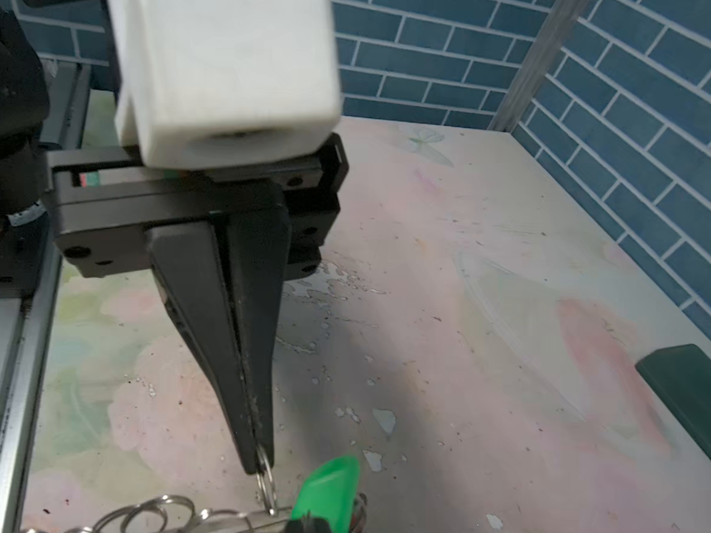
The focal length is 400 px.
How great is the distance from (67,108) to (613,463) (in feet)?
2.216

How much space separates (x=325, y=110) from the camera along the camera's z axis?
0.219ft

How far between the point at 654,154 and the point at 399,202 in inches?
14.86

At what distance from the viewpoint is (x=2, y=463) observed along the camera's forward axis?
21.4cm

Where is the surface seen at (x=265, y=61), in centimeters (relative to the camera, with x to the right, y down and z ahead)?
(-1.4, -2.8, 6.2)

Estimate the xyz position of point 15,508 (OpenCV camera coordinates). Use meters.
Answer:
(-0.203, 0.135, 0.205)

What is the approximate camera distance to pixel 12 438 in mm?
223

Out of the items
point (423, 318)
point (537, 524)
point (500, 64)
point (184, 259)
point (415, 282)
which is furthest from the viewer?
point (500, 64)

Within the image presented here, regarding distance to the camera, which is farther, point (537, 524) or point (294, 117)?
point (537, 524)

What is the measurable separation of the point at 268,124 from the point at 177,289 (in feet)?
0.239

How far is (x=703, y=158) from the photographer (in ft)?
1.963

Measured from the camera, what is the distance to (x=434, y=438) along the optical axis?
0.325 meters

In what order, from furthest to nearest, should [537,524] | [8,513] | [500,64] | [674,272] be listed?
[500,64] → [674,272] → [537,524] → [8,513]

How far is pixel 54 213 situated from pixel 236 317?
6.0 cm

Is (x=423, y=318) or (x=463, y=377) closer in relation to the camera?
(x=463, y=377)

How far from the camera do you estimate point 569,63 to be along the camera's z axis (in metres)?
0.772

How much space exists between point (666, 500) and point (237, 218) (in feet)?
1.394

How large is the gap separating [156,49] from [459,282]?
444 millimetres

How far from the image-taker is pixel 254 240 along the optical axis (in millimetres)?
129

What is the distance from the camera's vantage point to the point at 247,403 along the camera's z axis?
0.126 meters

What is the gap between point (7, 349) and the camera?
0.854 feet

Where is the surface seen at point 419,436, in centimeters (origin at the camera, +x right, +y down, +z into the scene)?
(5.0, 12.8, 32.3)

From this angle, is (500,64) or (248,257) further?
(500,64)
